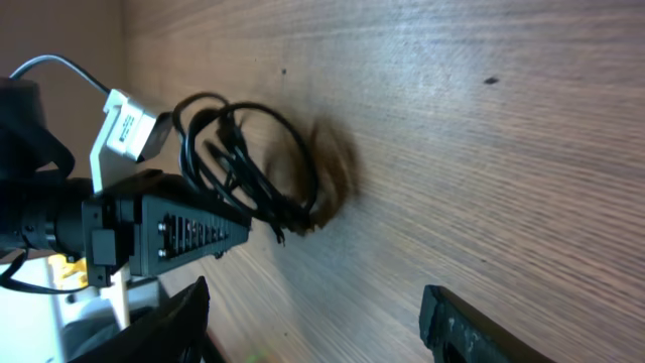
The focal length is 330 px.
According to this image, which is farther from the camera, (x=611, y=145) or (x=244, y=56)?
(x=244, y=56)

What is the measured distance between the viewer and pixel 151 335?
64mm

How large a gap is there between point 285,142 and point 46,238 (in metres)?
0.191

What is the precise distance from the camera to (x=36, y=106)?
23.3 centimetres

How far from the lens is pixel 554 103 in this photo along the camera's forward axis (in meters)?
0.142

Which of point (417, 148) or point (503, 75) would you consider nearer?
point (503, 75)

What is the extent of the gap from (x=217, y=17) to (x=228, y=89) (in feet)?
0.271

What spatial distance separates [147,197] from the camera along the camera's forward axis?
22.5 centimetres

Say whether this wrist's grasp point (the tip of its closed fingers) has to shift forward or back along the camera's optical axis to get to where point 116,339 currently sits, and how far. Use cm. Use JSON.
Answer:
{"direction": "back", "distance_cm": 3.4}

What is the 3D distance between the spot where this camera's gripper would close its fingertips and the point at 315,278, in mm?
201

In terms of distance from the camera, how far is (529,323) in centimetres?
16.1

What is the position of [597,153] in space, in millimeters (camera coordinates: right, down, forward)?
(115, -11, 133)

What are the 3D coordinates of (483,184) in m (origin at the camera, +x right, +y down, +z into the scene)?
(0.086, 0.002, 0.170)

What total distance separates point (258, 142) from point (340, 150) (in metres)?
0.117

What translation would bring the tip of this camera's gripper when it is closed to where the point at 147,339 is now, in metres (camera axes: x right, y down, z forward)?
(-0.033, -0.004, -0.033)

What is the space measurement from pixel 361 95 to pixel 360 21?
4.8cm

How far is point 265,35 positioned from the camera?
30.2 centimetres

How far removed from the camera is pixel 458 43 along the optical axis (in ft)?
0.559

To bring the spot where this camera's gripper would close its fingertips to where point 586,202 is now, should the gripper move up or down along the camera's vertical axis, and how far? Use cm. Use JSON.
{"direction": "up", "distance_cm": 2.6}

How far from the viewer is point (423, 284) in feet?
0.673

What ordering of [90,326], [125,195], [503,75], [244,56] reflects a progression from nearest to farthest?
[503,75] → [125,195] → [244,56] → [90,326]

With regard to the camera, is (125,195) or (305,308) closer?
(125,195)

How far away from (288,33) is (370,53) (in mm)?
95

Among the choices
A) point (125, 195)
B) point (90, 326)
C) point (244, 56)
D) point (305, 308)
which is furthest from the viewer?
point (90, 326)

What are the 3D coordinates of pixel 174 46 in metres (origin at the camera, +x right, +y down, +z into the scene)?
(-0.214, -0.198, 0.481)

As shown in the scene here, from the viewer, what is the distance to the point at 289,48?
10.91 inches

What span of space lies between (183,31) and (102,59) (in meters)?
0.387
